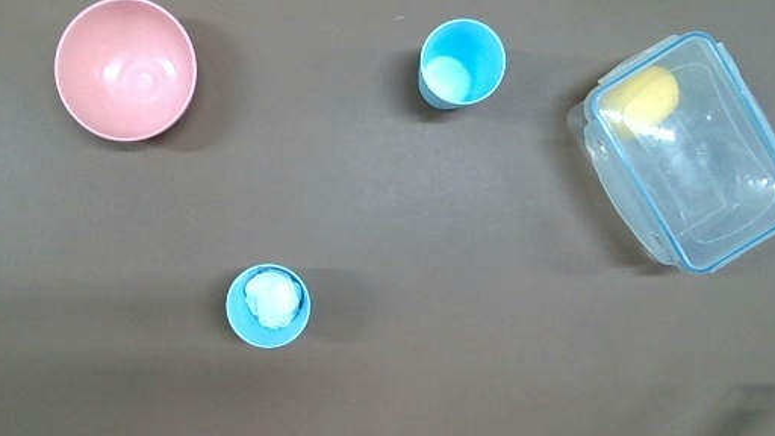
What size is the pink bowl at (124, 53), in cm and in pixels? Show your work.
Real size ≈ 13.0 cm
Opposite edges: (75, 18), (176, 120)
Size in pixels = √((176 - 75)² + (120 - 18)²) = 144 px
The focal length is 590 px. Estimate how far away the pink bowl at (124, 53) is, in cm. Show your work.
Depth = focal length · real size / size in pixels = 590 · 13.0 / 144 = 53.3 cm
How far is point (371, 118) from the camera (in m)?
0.601
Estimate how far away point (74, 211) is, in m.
0.604
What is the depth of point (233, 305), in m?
0.578
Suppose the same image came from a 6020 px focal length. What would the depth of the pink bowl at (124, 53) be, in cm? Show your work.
Depth = focal length · real size / size in pixels = 6020 · 13.0 / 144 = 543.5 cm
